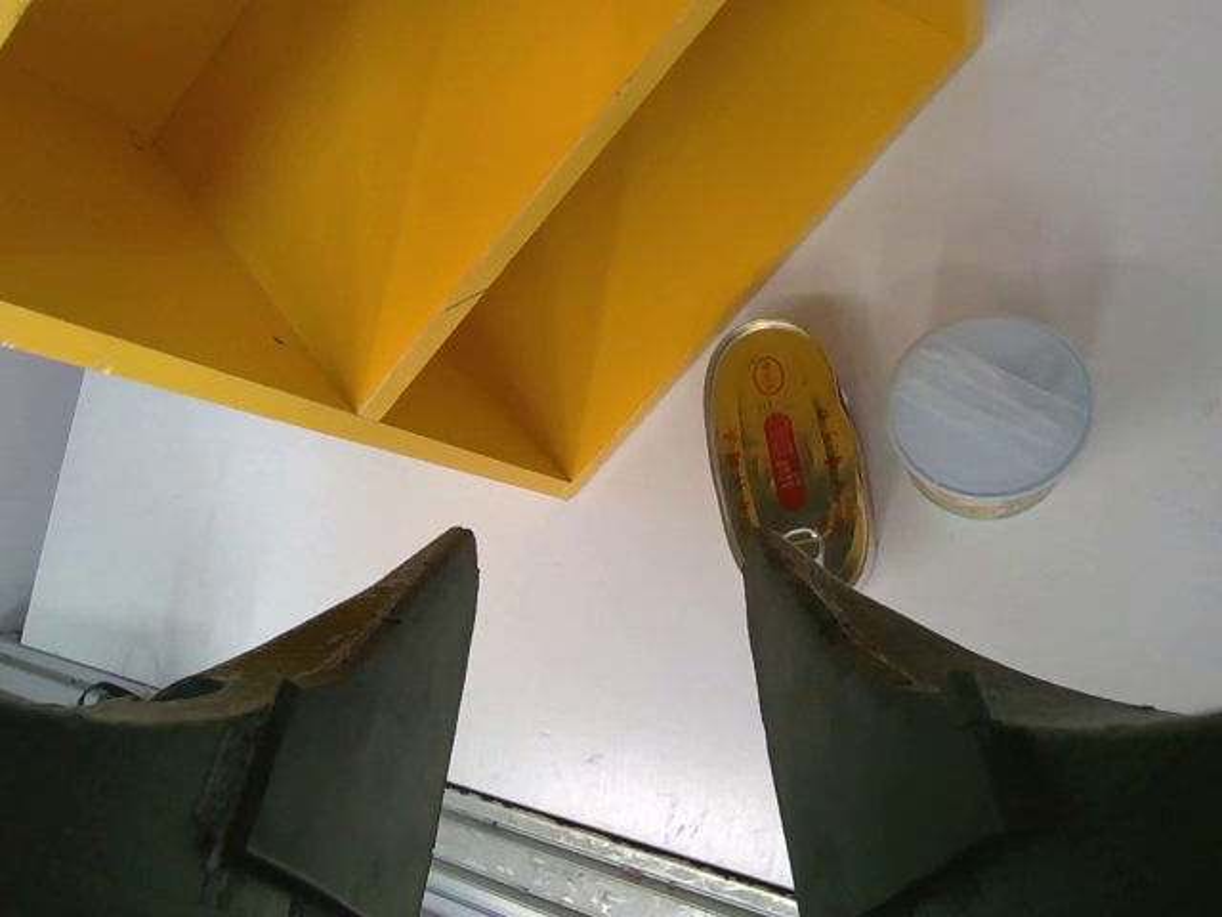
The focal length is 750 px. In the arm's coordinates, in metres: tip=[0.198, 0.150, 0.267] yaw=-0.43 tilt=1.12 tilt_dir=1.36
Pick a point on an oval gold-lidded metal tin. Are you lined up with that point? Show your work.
Oval gold-lidded metal tin: pixel (787, 459)
Spot straight below the gripper: (818, 575)
Offset right in the picture ≈ -0.007 m
Offset up in the picture ≈ 0.055 m
Picture right, in the arm's axes = (cos(yaw), sin(yaw)) = (cos(-0.43), sin(-0.43)) = (0.909, -0.417)
Picture up, in the arm's axes = (-sin(yaw), cos(yaw)) = (0.417, 0.909)
Move = offset right × picture right + offset up × picture up = -0.007 × (0.909, -0.417) + 0.055 × (0.417, 0.909) = (0.017, 0.053) m
Target = tip + move = (0.198, 0.150) + (0.017, 0.053) = (0.215, 0.203) m
Distance to move = √(0.017² + 0.053²) = 0.056 m
Lined up (within 0.02 m)? 0.056 ≥ 0.02, so no
